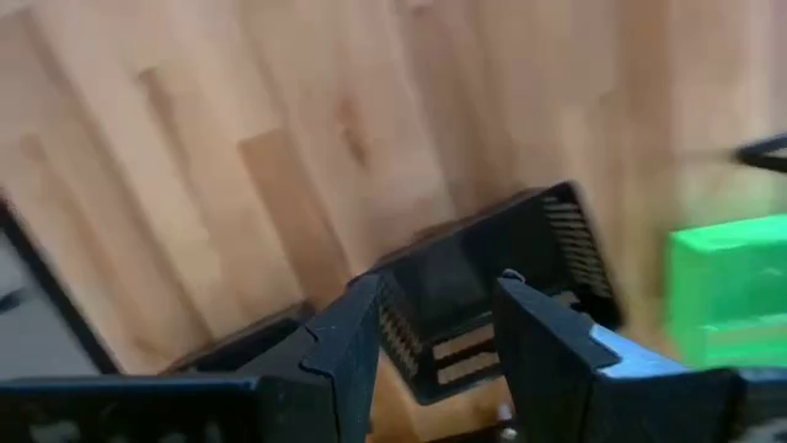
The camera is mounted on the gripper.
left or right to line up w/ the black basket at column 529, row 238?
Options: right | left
right
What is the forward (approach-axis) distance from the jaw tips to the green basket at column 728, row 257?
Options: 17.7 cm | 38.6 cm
17.7 cm
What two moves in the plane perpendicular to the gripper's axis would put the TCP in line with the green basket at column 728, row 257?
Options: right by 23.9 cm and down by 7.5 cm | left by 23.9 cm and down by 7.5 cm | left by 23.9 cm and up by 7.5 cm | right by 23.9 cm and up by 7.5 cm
right by 23.9 cm and down by 7.5 cm
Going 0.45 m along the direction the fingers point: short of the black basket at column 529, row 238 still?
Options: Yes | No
No
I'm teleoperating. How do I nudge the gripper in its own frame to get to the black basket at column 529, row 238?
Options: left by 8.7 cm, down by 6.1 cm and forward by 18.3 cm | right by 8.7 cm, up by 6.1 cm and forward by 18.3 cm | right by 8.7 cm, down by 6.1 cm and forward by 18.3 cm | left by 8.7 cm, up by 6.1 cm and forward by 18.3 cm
right by 8.7 cm, down by 6.1 cm and forward by 18.3 cm
